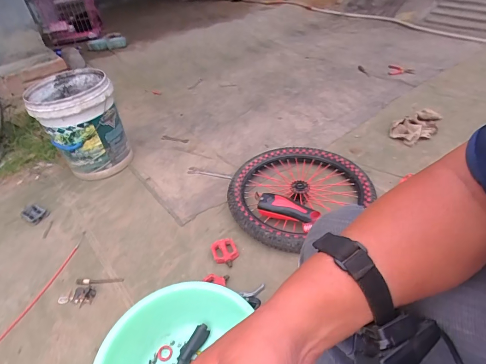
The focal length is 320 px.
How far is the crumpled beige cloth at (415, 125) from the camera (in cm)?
131.5
